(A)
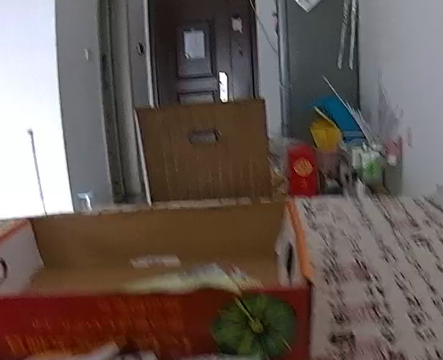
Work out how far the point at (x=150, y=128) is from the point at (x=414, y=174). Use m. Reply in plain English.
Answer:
Straight line: 1.19 m.
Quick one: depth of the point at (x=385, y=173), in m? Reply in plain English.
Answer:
Roughly 2.12 m from the viewpoint.
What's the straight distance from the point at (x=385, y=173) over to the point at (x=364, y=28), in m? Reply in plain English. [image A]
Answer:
About 1.18 m apart.
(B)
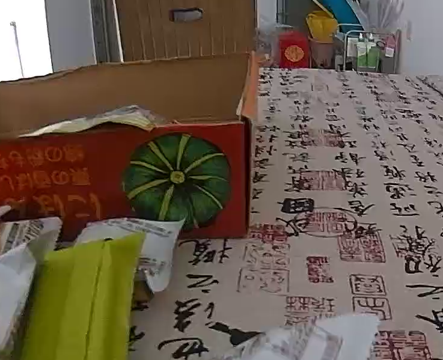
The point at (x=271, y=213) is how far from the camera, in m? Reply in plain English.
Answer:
That's 0.28 m.
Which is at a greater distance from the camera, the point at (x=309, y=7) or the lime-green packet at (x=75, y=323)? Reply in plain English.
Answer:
That's the point at (x=309, y=7).
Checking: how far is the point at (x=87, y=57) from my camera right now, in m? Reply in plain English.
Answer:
The depth is 3.37 m.
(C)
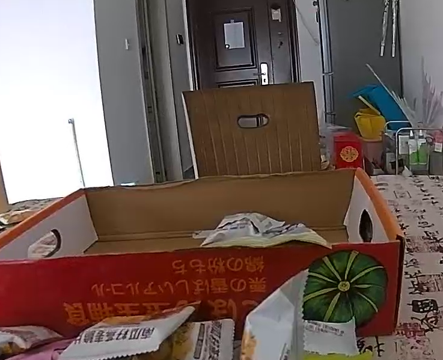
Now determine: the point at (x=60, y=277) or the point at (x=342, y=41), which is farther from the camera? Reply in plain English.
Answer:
The point at (x=342, y=41) is further.
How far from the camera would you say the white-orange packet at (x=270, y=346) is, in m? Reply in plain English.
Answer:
Estimated at 0.11 m.
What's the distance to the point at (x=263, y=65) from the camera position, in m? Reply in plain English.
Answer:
Around 4.82 m.
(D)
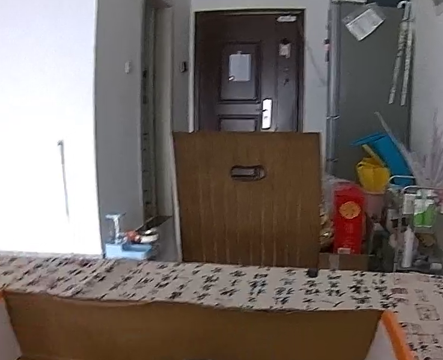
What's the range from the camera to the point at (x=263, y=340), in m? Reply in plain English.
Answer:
0.32 m.
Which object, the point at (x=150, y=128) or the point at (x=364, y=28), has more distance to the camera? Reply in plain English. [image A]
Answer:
The point at (x=364, y=28) sits farther back.
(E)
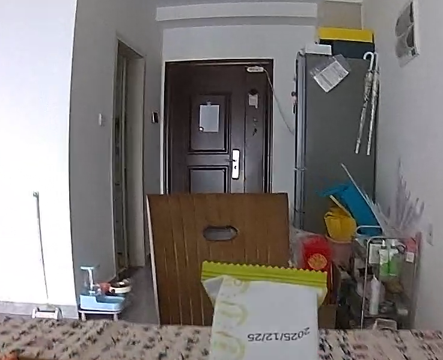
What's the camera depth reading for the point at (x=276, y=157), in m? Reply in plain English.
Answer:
The camera is 4.80 m from the point at (x=276, y=157).
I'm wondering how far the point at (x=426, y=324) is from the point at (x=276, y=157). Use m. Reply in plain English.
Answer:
3.22 m or so.
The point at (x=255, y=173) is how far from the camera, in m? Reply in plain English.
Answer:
Looks like 4.83 m.
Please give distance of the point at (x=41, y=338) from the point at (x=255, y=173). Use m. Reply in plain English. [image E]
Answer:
About 4.27 m.
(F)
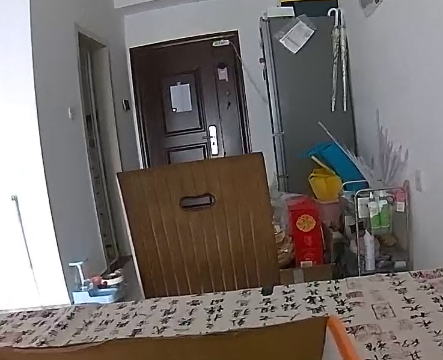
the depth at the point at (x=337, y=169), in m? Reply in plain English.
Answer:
The point at (x=337, y=169) sits about 2.61 m away.
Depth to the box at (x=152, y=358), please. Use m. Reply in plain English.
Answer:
That's 0.33 m.
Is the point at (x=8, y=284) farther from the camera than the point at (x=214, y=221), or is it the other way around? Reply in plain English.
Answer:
The point at (x=8, y=284), it's more distant.
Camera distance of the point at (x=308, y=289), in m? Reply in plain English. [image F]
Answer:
That's 0.58 m.
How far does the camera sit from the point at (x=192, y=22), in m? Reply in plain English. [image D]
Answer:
Depth: 4.72 m.
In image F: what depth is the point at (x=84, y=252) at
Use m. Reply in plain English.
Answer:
The depth is 3.15 m.
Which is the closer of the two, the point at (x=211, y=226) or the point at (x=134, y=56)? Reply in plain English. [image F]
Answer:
The point at (x=211, y=226).
